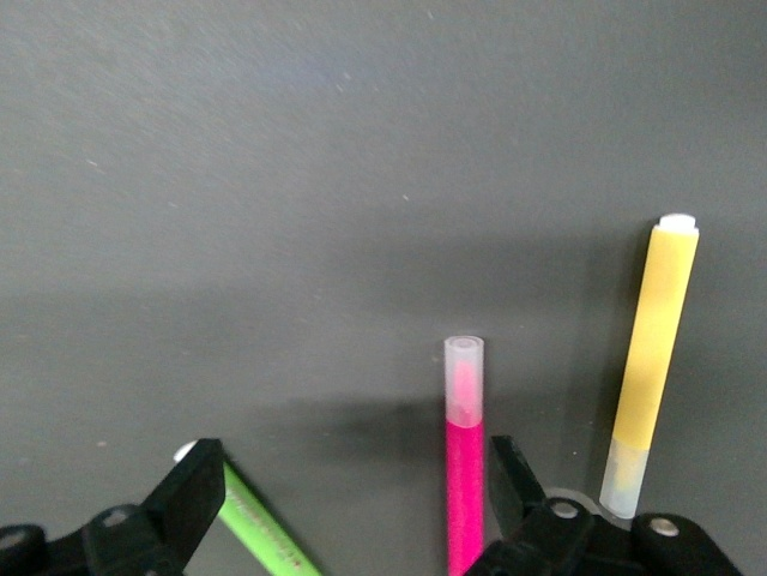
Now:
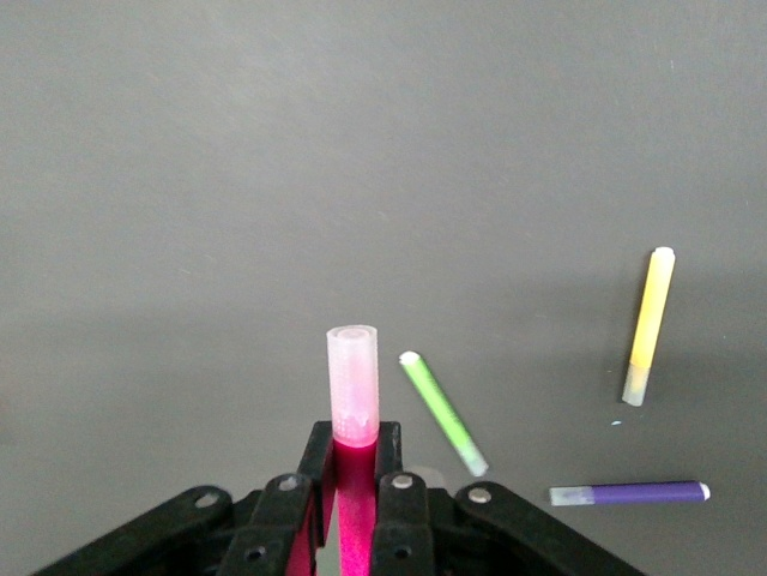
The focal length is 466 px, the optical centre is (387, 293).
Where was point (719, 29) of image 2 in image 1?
out of view
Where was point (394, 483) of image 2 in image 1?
on the gripper
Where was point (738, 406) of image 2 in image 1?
out of view
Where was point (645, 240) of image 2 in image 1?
[636, 203]
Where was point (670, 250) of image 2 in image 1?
[689, 219]
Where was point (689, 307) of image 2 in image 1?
[716, 331]
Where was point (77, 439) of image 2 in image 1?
out of view
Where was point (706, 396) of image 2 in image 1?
[741, 485]
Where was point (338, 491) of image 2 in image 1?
on the gripper
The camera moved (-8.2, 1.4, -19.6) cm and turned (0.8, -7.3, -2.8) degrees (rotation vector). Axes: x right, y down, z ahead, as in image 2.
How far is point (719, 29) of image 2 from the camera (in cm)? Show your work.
In image 1: out of view, so can't triangulate
Depth: about 31.7 cm
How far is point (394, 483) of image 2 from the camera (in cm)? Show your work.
In image 1: it moves with the camera, so can't triangulate
Depth: about 11.8 cm
